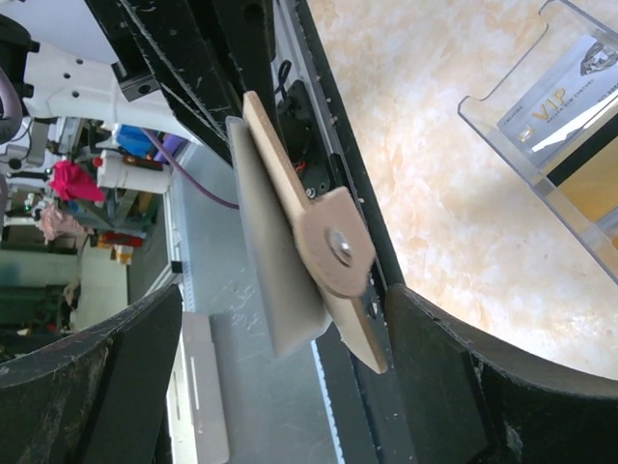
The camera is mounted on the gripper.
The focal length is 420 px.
The distance from the camera to the spot at (x=117, y=419) is 91 mm.
The distance from the camera to the spot at (x=563, y=93) is 321 mm.
The distance from the camera to the spot at (x=416, y=42) is 455 mm.
The distance from the camera to the spot at (x=85, y=295) is 5025 mm.
The distance from the camera to the spot at (x=557, y=367) is 86 mm.
The distance from the camera to the spot at (x=123, y=21) is 161 mm.
The spot at (x=388, y=189) is at a depth of 464 mm.
